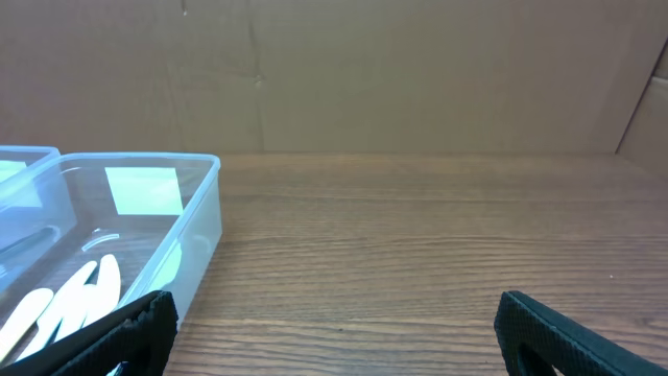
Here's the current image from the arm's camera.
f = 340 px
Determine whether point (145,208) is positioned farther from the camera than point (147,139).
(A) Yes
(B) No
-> B
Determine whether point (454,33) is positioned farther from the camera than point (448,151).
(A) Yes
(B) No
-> B
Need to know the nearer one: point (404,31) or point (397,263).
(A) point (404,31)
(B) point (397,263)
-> B
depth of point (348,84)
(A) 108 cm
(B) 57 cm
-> B
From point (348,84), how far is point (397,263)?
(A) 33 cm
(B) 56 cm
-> A
